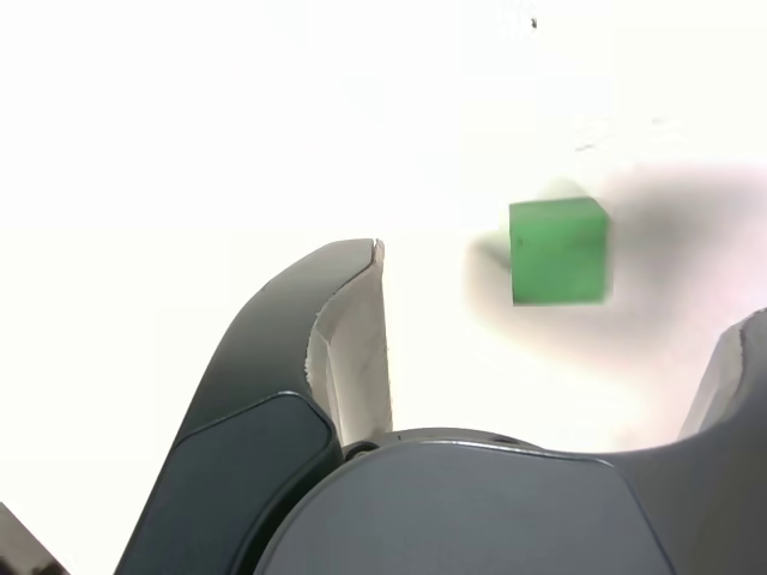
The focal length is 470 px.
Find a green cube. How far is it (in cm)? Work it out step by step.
Location: (560, 266)
Opposite edges: (558, 201), (561, 304)
Apparent span = √((561 − 558)² + (304 − 201)²) = 103 px
Physical span ≈ 4.9 cm
Distance from the camera = focal length × physical span / apparent span = 470 × 4.9 / 103 = 22.4 cm
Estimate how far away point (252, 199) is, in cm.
27.4
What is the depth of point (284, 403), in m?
0.072
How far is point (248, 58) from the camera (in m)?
0.242
